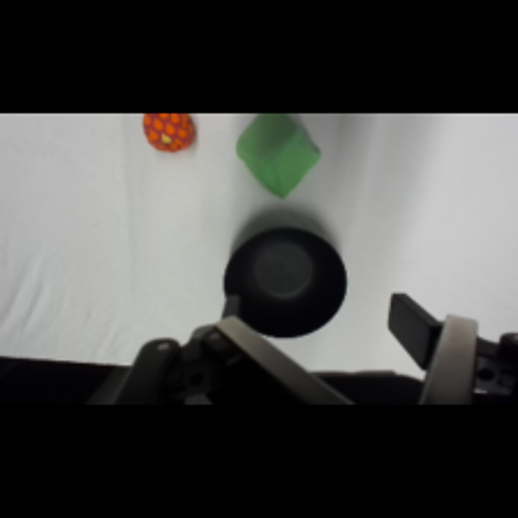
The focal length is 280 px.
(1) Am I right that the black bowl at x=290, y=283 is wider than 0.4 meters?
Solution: no
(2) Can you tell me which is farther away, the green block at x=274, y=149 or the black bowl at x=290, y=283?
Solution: Comparing how far the green block at x=274, y=149 and the black bowl at x=290, y=283 are from the camera, the farther is the black bowl.
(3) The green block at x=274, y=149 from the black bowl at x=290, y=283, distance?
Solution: The distance separating the green block at x=274, y=149 and the black bowl at x=290, y=283 is roughly 21.1 centimeters.
